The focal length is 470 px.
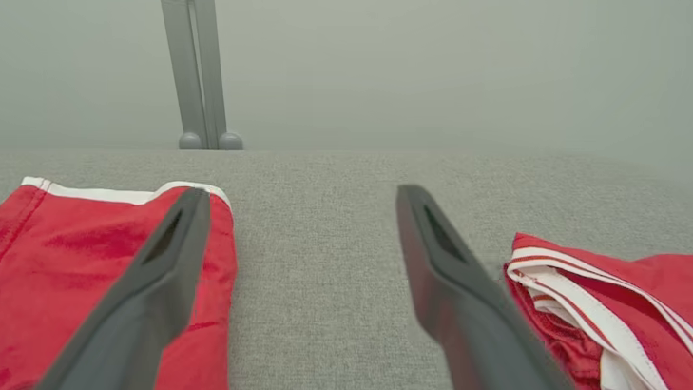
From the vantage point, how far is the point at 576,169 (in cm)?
48.0

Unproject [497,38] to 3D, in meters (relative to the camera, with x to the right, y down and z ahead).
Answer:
(0.220, -0.231, 0.707)

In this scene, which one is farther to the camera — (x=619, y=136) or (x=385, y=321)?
(x=619, y=136)

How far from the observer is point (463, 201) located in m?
0.411

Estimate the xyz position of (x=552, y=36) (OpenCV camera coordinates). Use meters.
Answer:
(0.298, -0.232, 0.709)

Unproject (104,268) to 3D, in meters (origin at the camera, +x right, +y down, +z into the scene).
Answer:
(-0.137, 0.042, 0.254)

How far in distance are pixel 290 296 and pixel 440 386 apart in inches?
3.93

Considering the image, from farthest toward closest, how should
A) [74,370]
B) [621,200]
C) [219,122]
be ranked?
[219,122]
[621,200]
[74,370]

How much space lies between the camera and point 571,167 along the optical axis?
1.584ft

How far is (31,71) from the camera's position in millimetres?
688

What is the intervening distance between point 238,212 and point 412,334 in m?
0.163

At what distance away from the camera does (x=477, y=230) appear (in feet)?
1.230

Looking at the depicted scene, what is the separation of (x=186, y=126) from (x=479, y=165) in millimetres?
495

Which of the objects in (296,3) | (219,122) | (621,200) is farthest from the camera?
(219,122)

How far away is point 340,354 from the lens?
0.271 metres

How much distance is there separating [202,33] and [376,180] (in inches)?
16.41

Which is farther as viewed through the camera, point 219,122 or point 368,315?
point 219,122

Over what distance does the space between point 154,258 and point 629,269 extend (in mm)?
309

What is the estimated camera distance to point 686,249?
1.244ft

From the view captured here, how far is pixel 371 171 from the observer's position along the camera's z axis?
44.3 centimetres

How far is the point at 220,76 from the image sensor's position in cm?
71.5

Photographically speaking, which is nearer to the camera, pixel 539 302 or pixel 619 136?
pixel 539 302

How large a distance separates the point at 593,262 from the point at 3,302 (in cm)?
34.3
